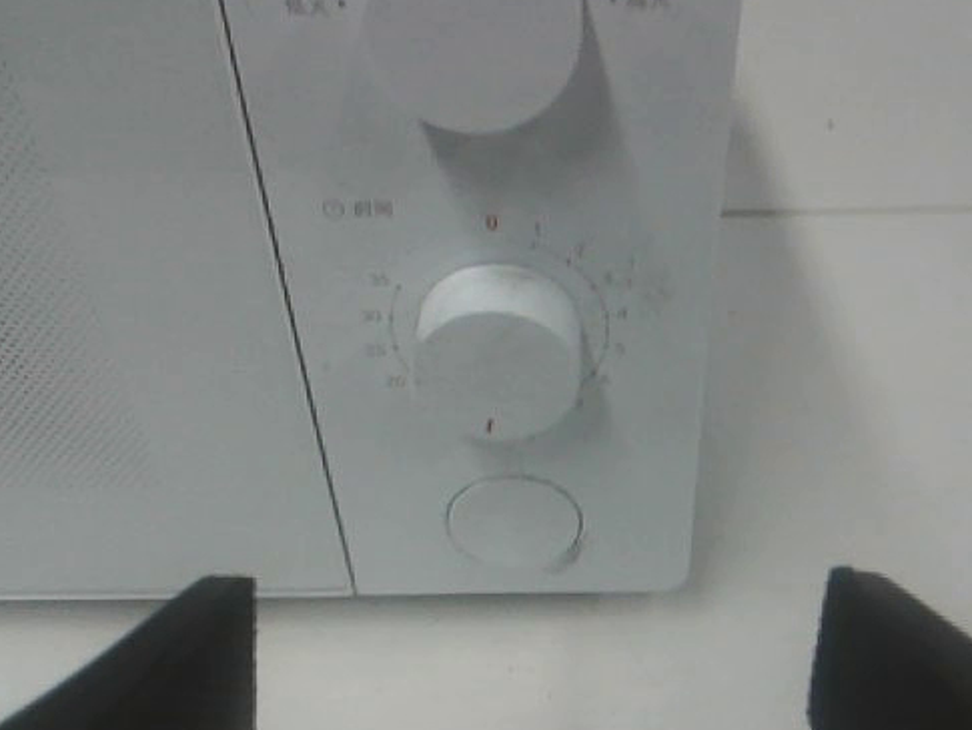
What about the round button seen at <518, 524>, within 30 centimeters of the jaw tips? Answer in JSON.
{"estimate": true}

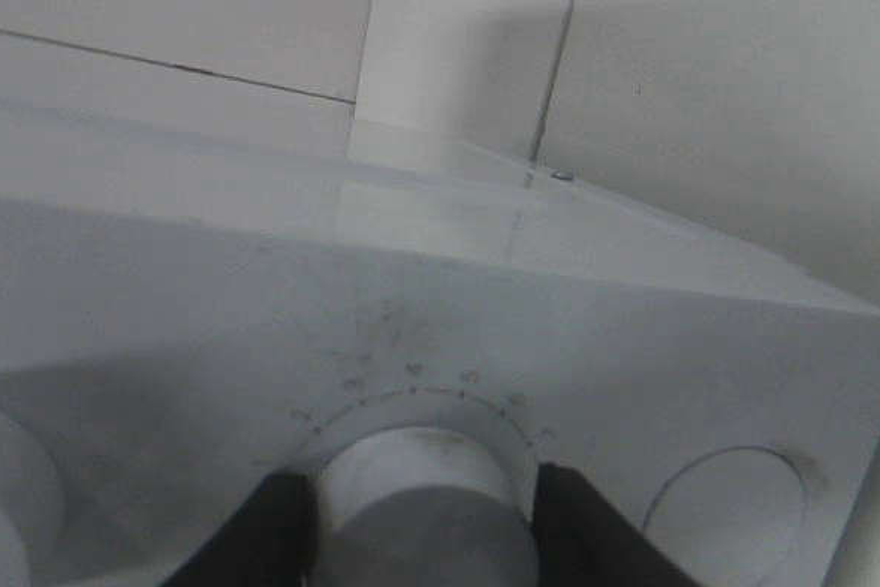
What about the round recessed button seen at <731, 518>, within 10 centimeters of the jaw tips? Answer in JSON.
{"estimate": true}

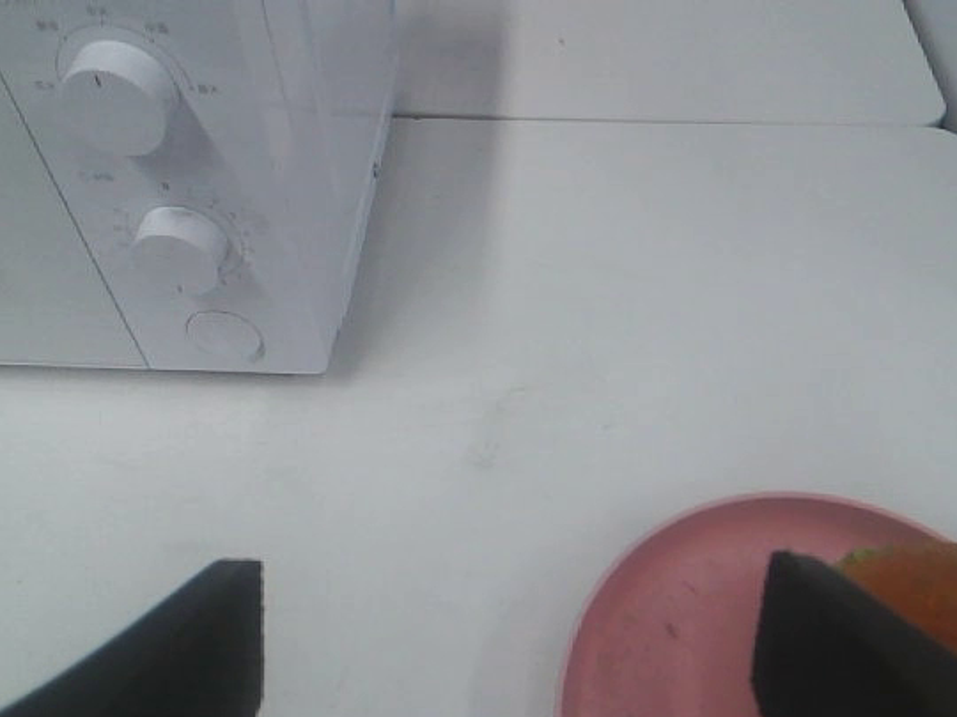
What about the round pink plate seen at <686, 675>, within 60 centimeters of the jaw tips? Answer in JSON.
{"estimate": true}

